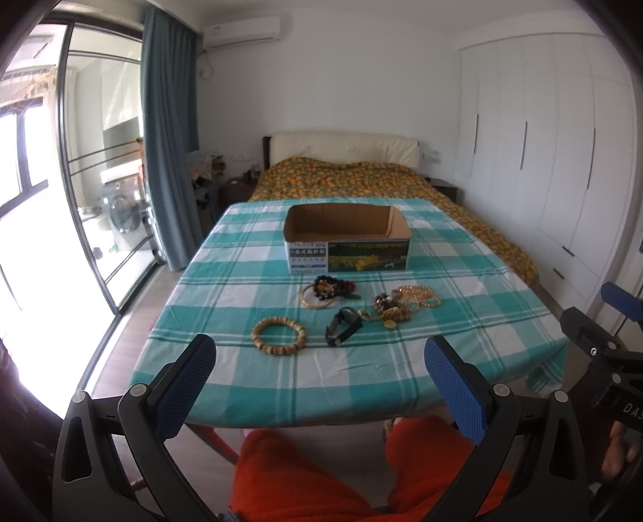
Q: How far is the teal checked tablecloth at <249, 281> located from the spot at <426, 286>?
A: Looks like 38.9 centimeters.
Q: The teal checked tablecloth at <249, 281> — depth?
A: Its depth is about 53.1 centimeters.
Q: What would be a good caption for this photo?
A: A gripper reaches toward bracelets and a cardboard box on a checked table in a bedroom.
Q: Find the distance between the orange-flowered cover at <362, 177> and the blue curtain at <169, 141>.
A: That's roughly 178.9 centimeters.
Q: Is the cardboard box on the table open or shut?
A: The cardboard box is open at the top.
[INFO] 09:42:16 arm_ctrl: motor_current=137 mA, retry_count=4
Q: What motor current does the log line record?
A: 137 mA
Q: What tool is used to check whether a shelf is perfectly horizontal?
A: A spirit level
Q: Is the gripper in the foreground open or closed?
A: It is open.
